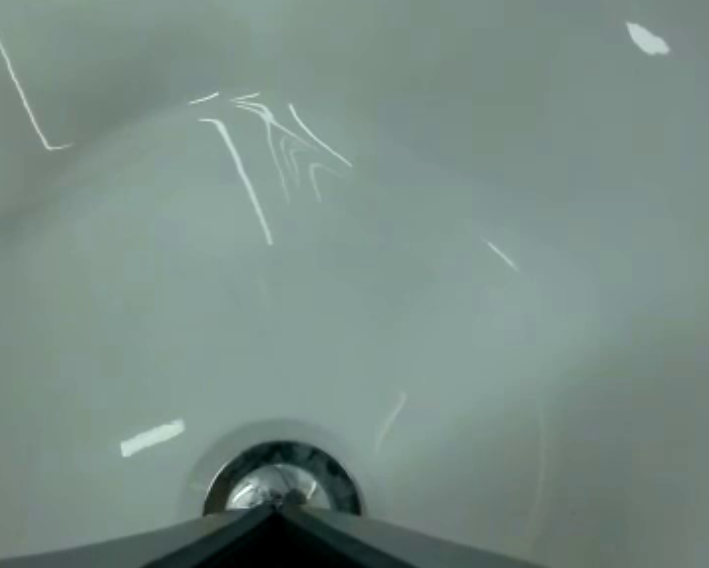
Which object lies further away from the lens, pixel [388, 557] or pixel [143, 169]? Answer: I'd go with pixel [143, 169].
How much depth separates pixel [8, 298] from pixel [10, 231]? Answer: The gap is 4.6 centimeters.
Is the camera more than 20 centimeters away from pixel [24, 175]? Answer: Yep.
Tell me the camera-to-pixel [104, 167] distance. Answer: 31.3 centimeters or so.
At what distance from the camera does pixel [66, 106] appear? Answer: 34.0 centimeters.
